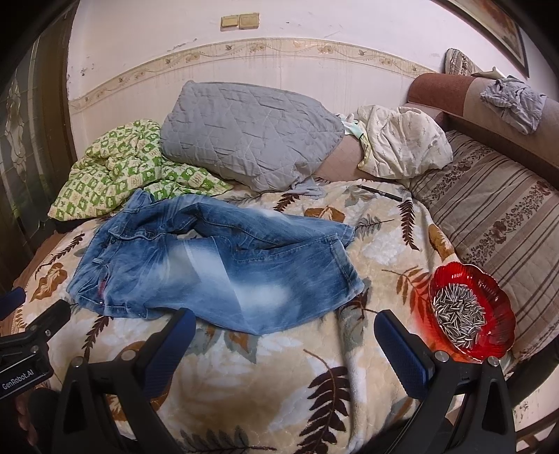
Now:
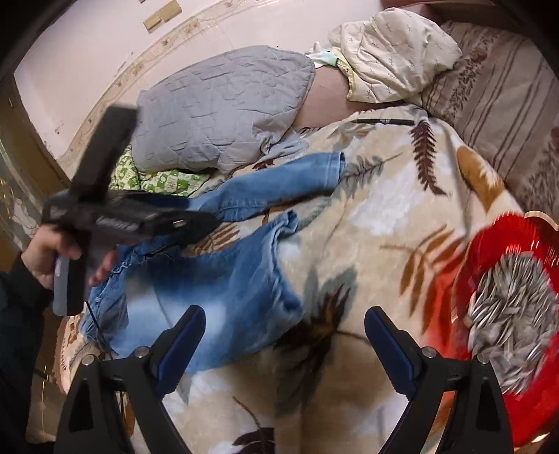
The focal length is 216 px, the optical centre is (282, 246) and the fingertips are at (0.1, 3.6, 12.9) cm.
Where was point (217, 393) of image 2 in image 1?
[288, 349]
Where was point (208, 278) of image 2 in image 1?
[262, 265]
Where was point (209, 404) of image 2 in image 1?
[281, 359]
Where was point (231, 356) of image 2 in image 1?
[299, 320]
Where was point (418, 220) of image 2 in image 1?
[402, 260]
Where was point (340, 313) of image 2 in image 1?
[365, 300]
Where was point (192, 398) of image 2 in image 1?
[260, 358]
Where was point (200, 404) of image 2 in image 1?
[270, 362]
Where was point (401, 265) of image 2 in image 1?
[395, 280]
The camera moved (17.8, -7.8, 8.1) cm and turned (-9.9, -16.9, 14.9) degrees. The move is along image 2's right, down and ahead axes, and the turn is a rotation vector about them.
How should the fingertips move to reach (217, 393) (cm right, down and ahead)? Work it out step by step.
Match in image 1: (288, 349)
Lens distortion: too large to triangulate
Estimated depth ≈ 17.6 cm
Right of the camera ≈ -6.7 cm
Down from the camera ≈ 15.1 cm
Offset = (right, down, depth) - fingertips = (-6.7, 15.1, 17.6) - (0.1, 3.6, 12.9) = (-6.8, 11.5, 4.7) cm
Would closing now pinch that exact spot? no
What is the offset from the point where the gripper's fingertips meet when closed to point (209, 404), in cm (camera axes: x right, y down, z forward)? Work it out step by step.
Match in image 1: (281, 359)
Lens distortion: too large to triangulate
Estimated depth ≈ 16.9 cm
Right of the camera ≈ -7.6 cm
Down from the camera ≈ 16.4 cm
Offset = (right, down, depth) - fingertips = (-7.6, 16.4, 16.9) - (0.1, 3.6, 12.9) = (-7.7, 12.8, 4.0) cm
Would closing now pinch that exact spot? no
